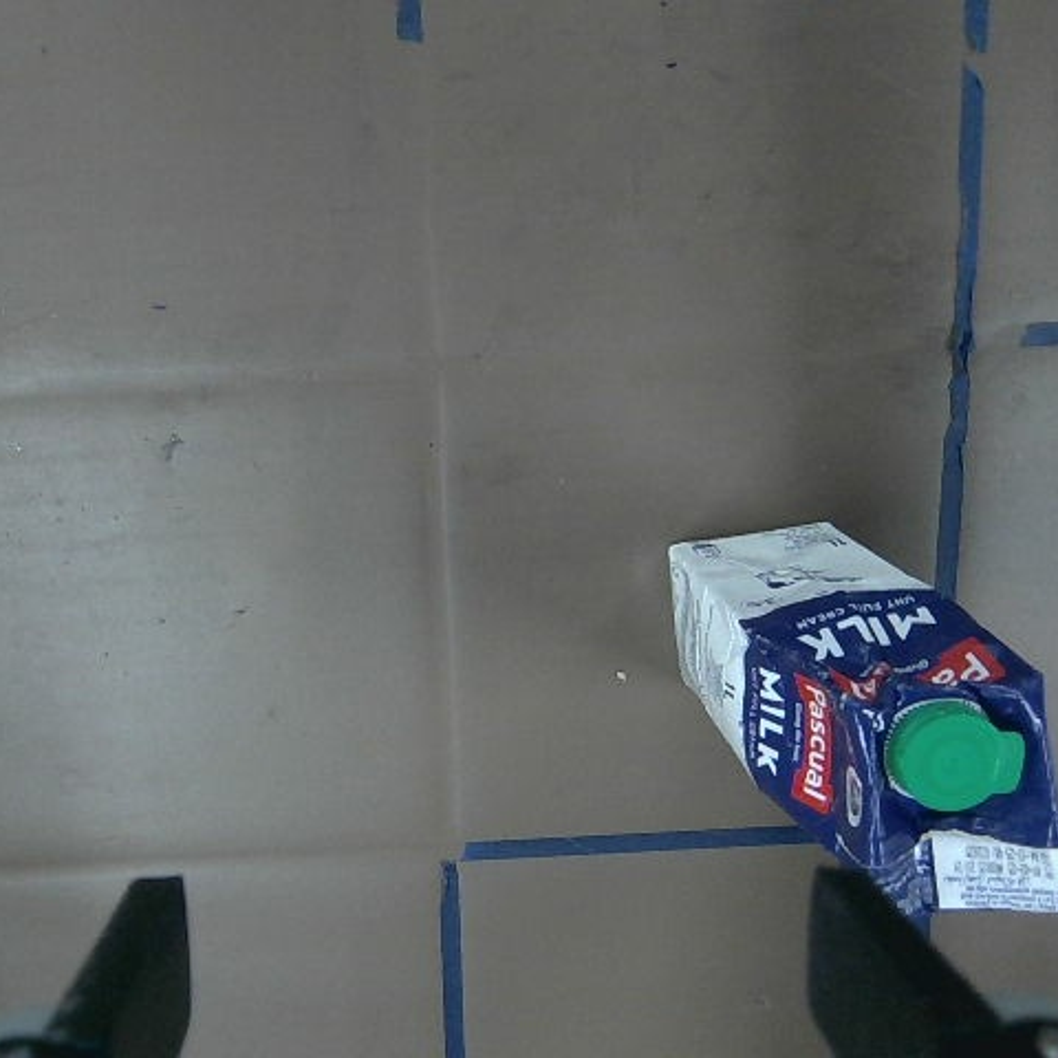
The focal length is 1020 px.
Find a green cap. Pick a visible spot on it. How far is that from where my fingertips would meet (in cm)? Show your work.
Where the fingertips would meet: pixel (493, 901), depth ≈ 16.0 cm
Green cap: pixel (948, 759), depth ≈ 29.1 cm
Forward = object depth - fingertip depth = 29.1 - 16.0 = 13.1 cm
Right of the fingertips ≈ 14.0 cm
Down from the fingertips ≈ 0.7 cm
Distance = sqrt(forward^2 + right^2 + down^2) = sqrt(13.1^2 + 14.0^2 + 0.7^2) = 19.2 cm
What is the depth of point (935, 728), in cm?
28.9
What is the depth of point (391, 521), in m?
0.46
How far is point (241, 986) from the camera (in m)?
0.52
